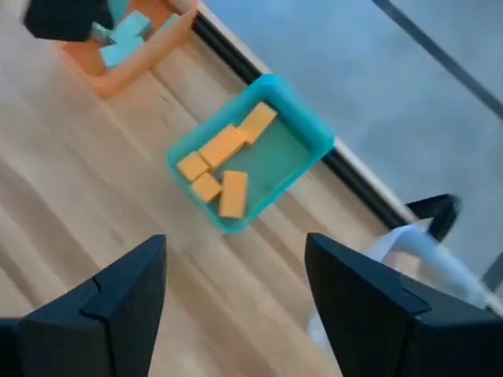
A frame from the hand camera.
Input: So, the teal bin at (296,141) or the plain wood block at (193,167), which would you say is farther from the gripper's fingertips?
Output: teal bin
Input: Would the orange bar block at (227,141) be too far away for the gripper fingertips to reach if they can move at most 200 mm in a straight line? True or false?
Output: True
